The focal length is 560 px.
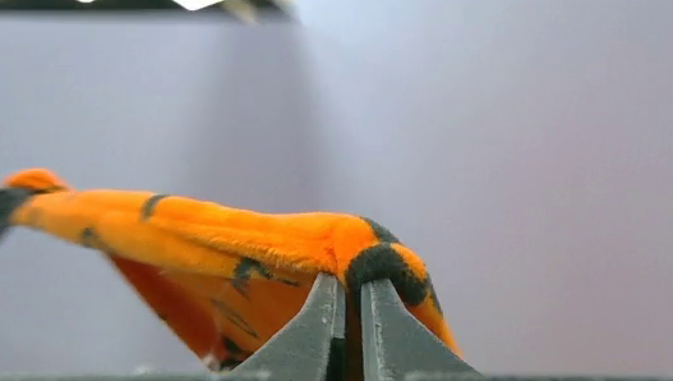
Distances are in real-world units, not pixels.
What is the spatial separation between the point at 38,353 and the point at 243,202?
41.9 cm

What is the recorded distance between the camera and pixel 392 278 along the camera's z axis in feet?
0.422

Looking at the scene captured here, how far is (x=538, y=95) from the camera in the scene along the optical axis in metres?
0.795

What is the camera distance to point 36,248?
0.848 metres

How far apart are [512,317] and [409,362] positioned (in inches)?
34.94

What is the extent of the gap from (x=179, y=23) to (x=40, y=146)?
0.320m

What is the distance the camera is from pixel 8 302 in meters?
0.821

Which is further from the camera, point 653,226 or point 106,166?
point 106,166

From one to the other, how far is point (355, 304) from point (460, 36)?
0.815 metres

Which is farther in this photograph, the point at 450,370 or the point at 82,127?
the point at 82,127

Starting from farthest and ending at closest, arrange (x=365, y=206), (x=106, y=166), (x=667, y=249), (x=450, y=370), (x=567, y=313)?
1. (x=365, y=206)
2. (x=106, y=166)
3. (x=567, y=313)
4. (x=667, y=249)
5. (x=450, y=370)

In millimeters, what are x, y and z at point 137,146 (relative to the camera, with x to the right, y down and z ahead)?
(-333, -73, 948)

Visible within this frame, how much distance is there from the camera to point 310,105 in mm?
1136

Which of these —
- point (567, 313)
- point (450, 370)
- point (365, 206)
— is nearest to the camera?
point (450, 370)

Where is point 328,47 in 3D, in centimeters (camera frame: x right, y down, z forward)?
(-1.3, -26.9, 106.8)

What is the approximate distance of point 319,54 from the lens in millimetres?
1090

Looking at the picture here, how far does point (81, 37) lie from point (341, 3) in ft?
1.451

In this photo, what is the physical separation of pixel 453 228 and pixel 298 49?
0.480 m

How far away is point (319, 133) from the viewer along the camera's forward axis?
1.134 meters

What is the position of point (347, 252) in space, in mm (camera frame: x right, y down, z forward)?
(3, 15, 135)

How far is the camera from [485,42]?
837 mm

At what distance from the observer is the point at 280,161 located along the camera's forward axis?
3.697 feet

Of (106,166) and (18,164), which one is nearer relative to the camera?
(18,164)
